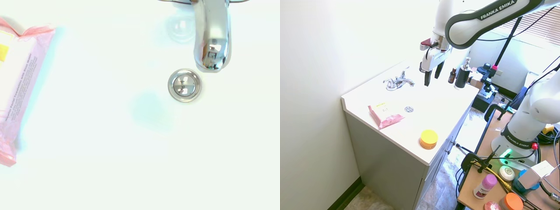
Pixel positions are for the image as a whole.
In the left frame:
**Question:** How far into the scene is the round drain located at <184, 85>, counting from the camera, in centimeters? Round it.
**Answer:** About 44 cm from the camera.

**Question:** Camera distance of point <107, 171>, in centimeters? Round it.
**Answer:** Maybe 44 cm.

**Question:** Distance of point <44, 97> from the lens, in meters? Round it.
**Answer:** Roughly 0.46 m from the viewpoint.

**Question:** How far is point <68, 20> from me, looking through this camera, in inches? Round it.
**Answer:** Looks like 18 in.

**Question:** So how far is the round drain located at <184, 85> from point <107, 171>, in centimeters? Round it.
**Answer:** Best guess: 19 cm.

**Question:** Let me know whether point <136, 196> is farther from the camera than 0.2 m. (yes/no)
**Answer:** Yes.

